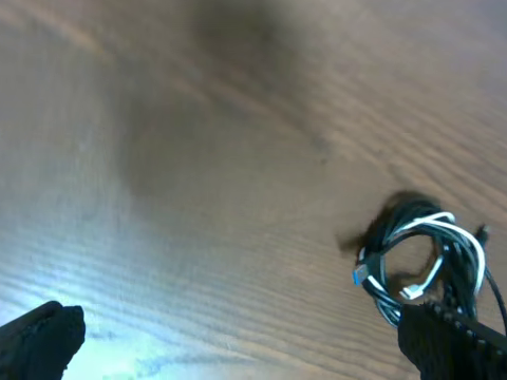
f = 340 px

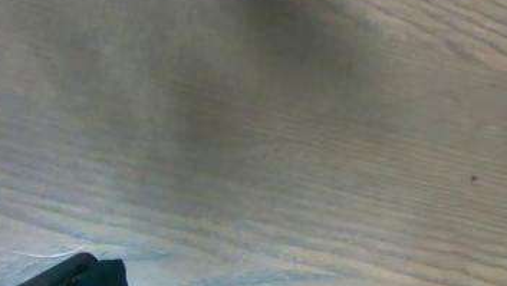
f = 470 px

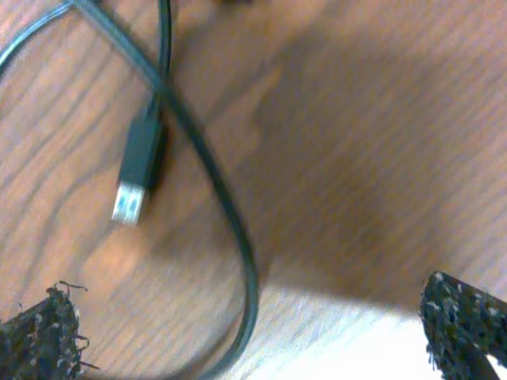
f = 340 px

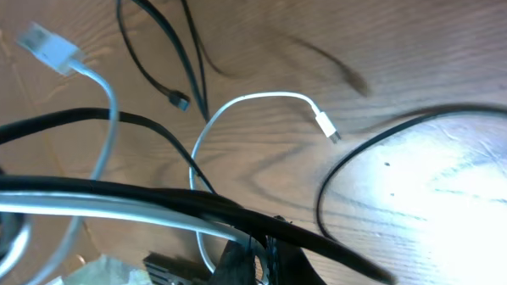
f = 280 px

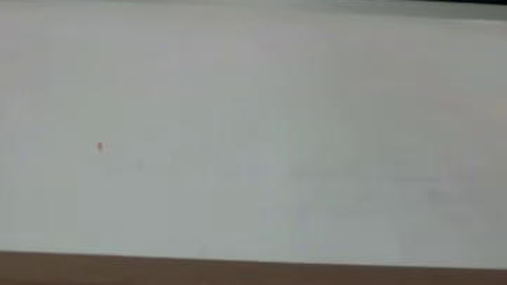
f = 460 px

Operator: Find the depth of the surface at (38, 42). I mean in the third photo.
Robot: 6 inches.
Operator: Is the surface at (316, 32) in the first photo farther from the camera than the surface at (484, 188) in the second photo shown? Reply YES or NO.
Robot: NO.
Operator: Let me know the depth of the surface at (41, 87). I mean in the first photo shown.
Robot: 9 inches.
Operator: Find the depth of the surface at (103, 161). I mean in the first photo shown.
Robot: 9 inches.
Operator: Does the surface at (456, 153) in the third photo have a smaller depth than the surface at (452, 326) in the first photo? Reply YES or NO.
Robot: NO.
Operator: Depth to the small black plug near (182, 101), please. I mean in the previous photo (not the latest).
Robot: 14 inches.
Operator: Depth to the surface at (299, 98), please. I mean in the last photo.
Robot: 24 inches.
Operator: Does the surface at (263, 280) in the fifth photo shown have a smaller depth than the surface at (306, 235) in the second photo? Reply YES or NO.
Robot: NO.
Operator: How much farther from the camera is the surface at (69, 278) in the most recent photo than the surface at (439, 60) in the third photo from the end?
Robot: 20 inches.
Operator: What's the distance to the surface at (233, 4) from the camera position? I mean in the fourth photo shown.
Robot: 10 inches.
